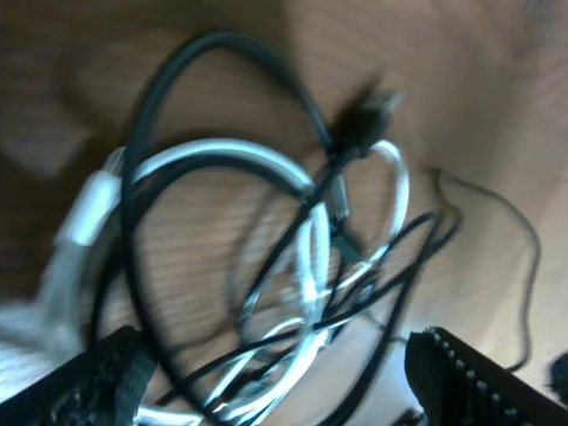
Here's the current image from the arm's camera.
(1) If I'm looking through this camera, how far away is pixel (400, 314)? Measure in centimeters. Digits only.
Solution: 30.6
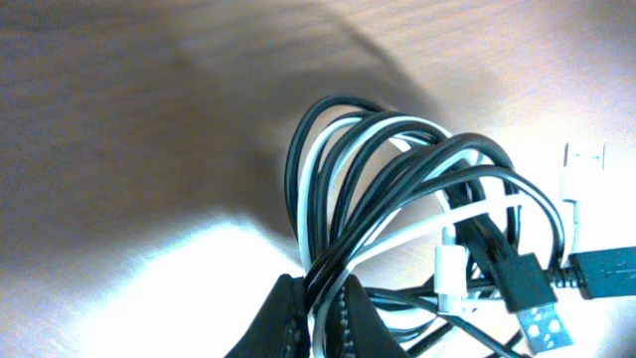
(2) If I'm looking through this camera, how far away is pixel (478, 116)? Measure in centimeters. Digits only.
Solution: 16.0
